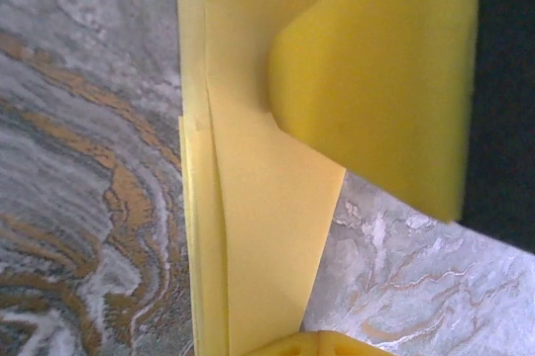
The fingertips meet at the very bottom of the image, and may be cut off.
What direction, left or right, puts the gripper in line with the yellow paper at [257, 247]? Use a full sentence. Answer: With respect to the fingers, the yellow paper at [257, 247] is located on the left.
